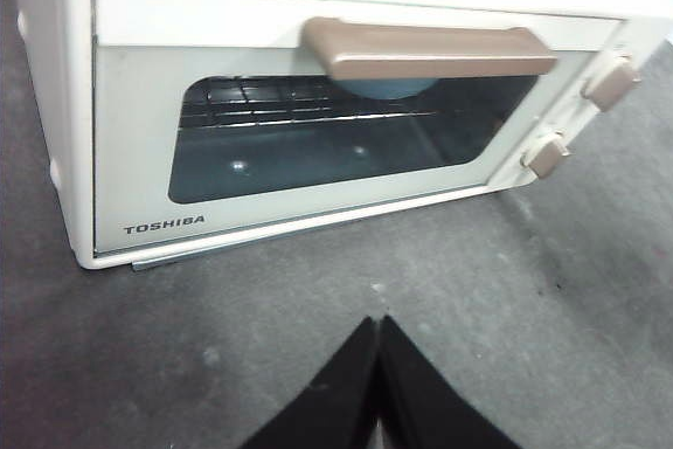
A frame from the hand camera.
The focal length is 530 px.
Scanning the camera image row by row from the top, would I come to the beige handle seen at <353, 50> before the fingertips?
Yes.
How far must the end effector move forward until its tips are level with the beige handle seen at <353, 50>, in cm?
Approximately 11.0 centimetres.
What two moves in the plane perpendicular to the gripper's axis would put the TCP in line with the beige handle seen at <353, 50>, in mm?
You'd move 11 millimetres left and 54 millimetres up.
